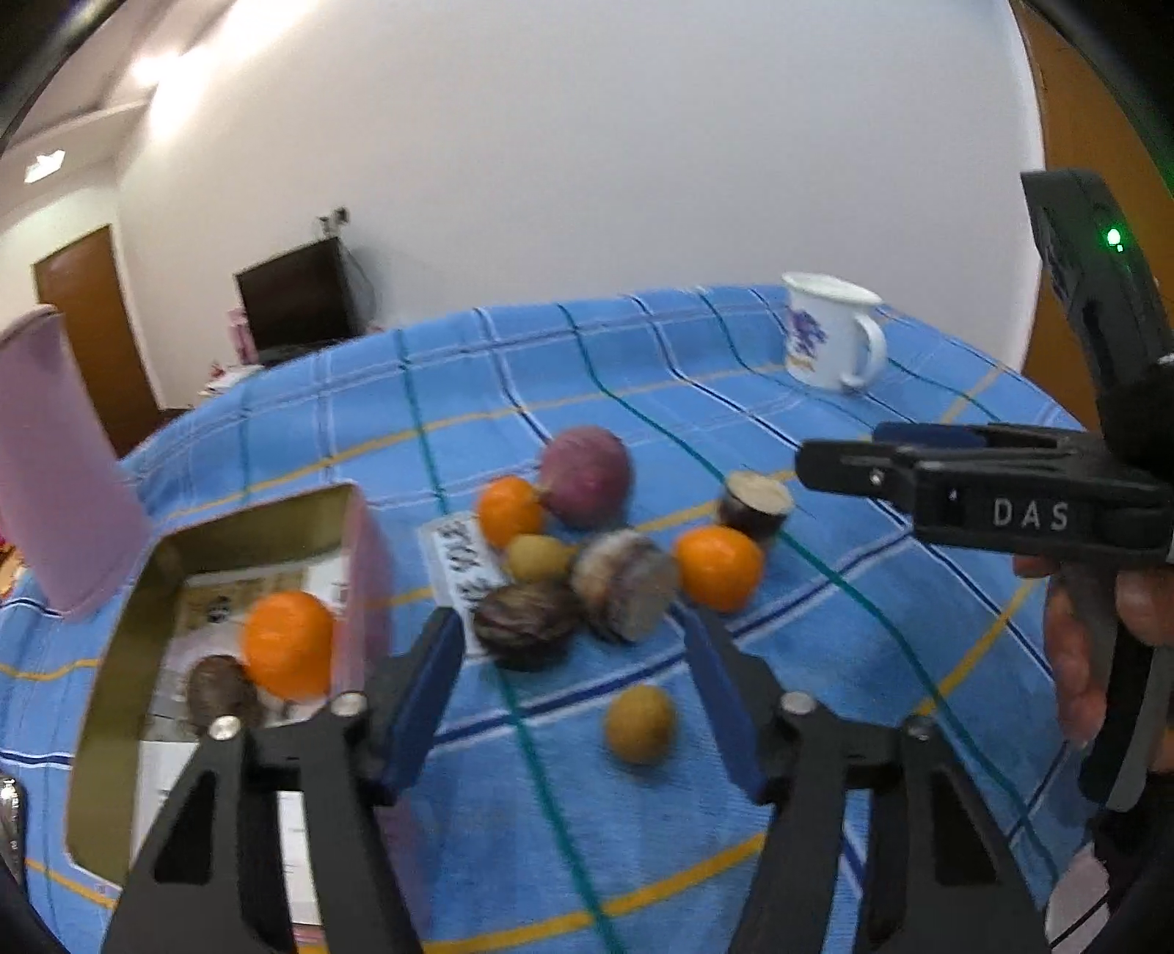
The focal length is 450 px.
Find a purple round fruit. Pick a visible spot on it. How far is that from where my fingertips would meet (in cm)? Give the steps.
Where the fingertips would meet: pixel (574, 619), depth ≈ 13.1 cm
Purple round fruit: pixel (587, 475), depth ≈ 21.0 cm
Forward = object depth - fingertip depth = 21.0 - 13.1 = 7.9 cm
Right of the fingertips ≈ 0.6 cm
Down from the fingertips ≈ -4.7 cm
Total distance = √(forward² + right² + down²) = √(7.9² + 0.6² + (-4.7)²) = 9.2 cm
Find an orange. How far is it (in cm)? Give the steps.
Location: (508, 511)
Edge pixels: (478, 526), (535, 496)
Size in pixels = √((535 - 478)² + (526 - 496)²) = 64 px
Physical size ≈ 3.1 cm
Depth = focal length × physical size / size in pixels = 450 × 3.1 / 64 = 21.8 cm
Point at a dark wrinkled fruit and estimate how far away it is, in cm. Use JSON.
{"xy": [524, 623], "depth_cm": 15.8}
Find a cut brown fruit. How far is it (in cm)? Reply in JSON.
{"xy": [623, 585], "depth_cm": 16.2}
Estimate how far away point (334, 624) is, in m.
0.164
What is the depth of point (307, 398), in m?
0.327
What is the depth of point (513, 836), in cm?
11.6
